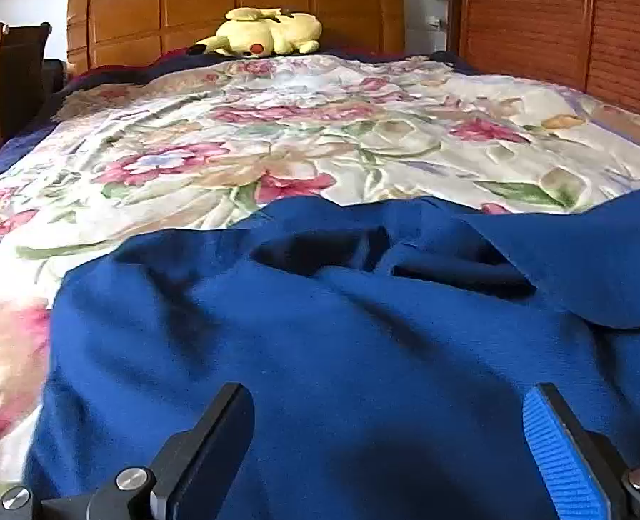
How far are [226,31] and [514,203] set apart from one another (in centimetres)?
135.4

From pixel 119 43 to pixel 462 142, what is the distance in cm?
148.8

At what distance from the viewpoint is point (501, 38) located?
50.01 inches

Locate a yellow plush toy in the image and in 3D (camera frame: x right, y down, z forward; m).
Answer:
(263, 34), at (-0.224, -0.796, 1.421)

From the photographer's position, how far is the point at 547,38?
1.065 m

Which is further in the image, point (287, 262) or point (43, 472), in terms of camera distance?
point (287, 262)

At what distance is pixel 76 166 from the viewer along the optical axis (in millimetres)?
648

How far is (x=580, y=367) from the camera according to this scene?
15.7cm

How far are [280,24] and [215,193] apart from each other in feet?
4.053

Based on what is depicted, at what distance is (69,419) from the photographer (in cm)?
16.3

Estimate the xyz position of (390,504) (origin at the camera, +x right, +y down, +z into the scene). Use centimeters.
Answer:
(1.9, 7.5, 11.9)

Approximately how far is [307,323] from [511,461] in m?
0.111

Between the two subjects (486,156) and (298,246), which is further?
(486,156)

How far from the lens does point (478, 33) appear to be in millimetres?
1390

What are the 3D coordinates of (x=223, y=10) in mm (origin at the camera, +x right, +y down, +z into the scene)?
(-412, -984, 1530)

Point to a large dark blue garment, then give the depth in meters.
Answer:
(398,341), 0.186 meters

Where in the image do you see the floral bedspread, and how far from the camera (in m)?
(284, 142), 0.653 m

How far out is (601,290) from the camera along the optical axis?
18.8 centimetres

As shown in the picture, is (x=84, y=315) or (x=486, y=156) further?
(x=486, y=156)

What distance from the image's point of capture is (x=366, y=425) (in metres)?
0.148
